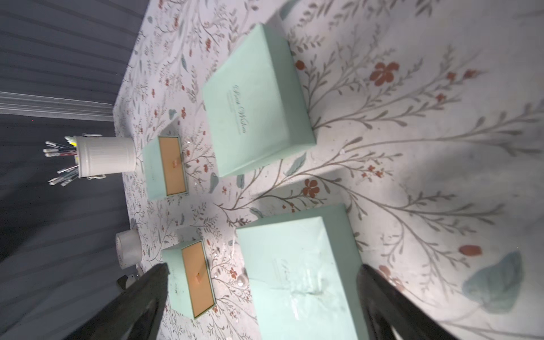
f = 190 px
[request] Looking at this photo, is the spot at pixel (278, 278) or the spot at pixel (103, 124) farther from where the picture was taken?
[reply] spot at pixel (103, 124)
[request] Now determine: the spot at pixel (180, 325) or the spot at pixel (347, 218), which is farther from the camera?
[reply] spot at pixel (180, 325)
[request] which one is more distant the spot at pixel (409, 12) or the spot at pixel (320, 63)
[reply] spot at pixel (320, 63)
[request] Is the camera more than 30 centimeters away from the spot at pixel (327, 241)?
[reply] No.
